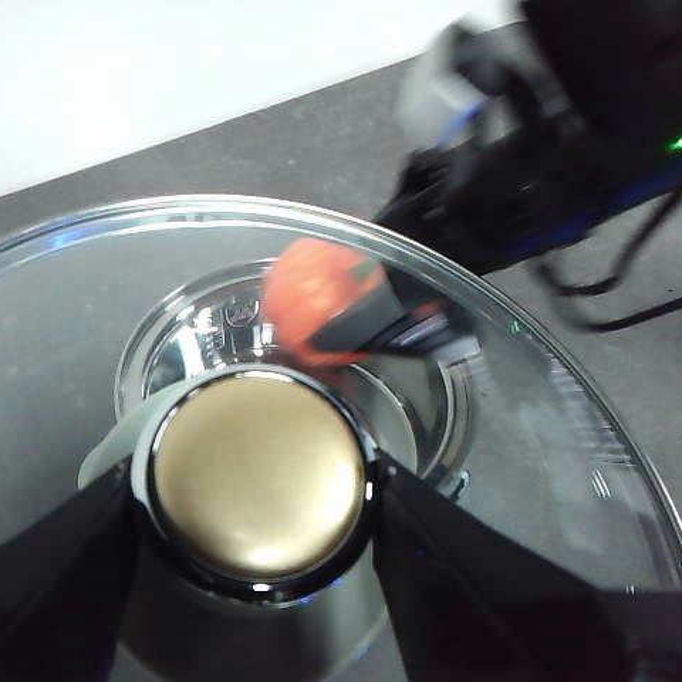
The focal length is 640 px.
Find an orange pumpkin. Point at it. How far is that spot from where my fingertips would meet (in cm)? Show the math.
Where the fingertips would meet: at (254, 471), depth ≈ 13.3 cm
Orange pumpkin: at (318, 277), depth ≈ 23.3 cm
Forward = object depth - fingertip depth = 23.3 - 13.3 = 10.0 cm
Right of the fingertips ≈ 2.3 cm
Down from the fingertips ≈ -5.0 cm
Straight-line distance = sqrt(forward^2 + right^2 + down^2) = sqrt(10.0^2 + 2.3^2 + (-5.0)^2) = 11.4 cm
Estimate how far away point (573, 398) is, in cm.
20.6
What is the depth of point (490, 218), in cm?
27.1
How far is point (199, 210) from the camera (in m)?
0.217
